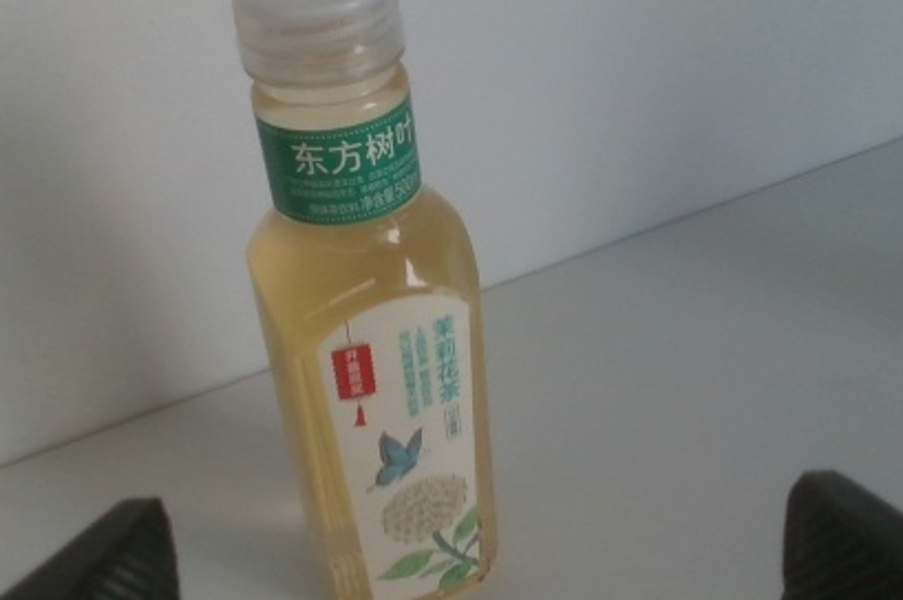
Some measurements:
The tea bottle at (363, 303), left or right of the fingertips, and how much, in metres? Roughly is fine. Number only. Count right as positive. -0.03
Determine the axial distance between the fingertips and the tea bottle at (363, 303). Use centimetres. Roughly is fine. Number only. 14
